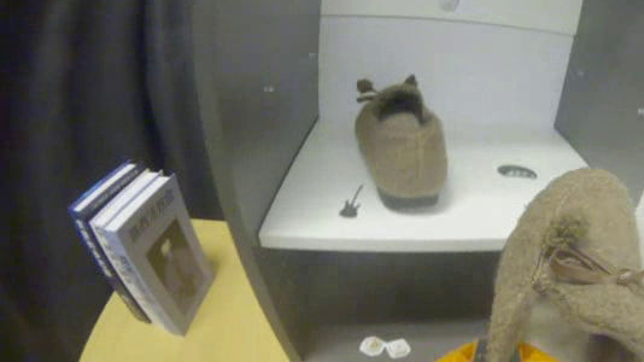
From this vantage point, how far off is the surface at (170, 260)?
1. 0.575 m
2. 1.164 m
1
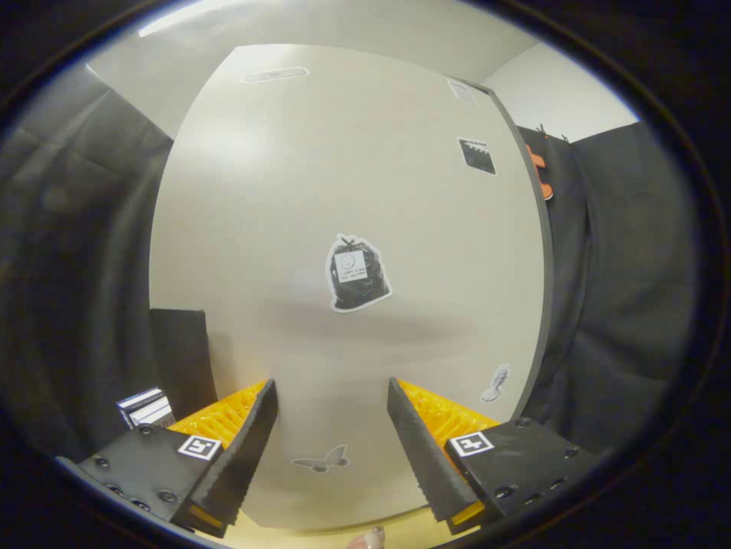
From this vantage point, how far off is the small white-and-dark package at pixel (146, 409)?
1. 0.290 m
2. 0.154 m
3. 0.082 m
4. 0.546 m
1
